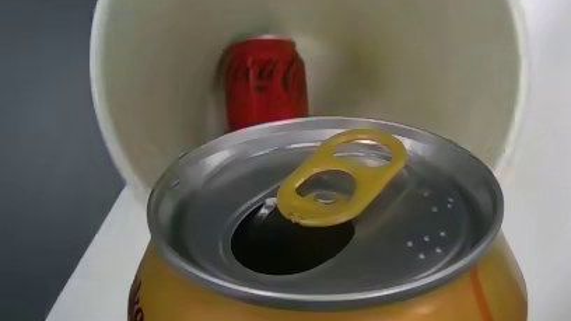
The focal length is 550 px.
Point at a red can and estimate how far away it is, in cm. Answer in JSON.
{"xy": [255, 79], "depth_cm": 41.3}
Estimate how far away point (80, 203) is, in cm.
123.7
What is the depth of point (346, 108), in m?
0.475
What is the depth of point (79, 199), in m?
1.236
